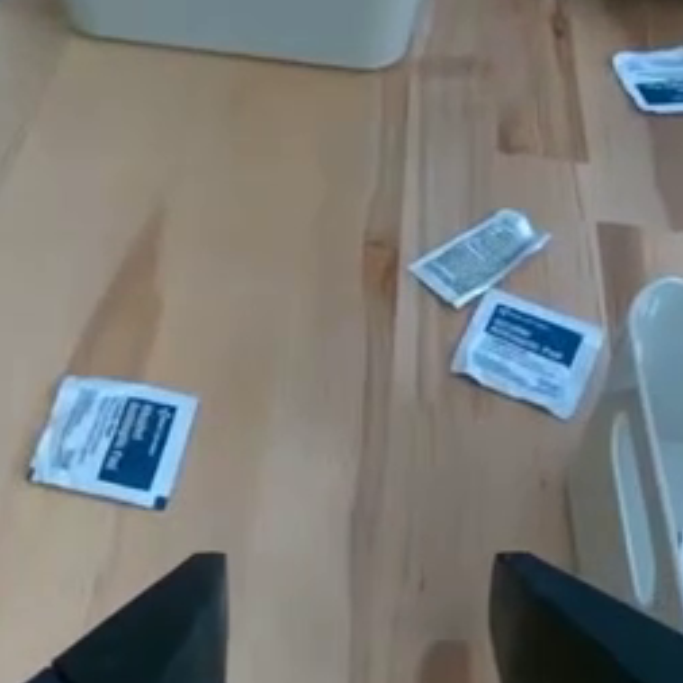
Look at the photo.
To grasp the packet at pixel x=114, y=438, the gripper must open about 5.0 centimeters.
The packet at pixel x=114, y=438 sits 31.6 centimeters from the camera.
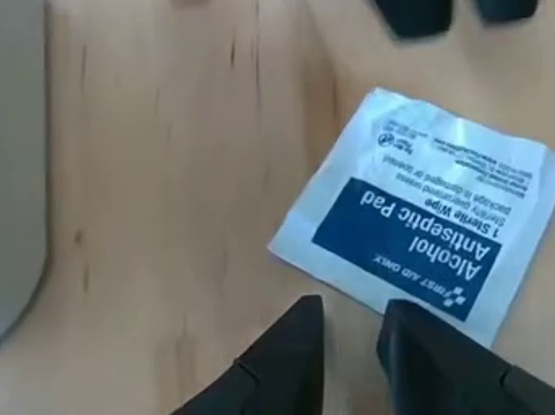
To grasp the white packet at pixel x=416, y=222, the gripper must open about 5.0 centimeters.
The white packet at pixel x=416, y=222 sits 11.3 centimeters from the camera.
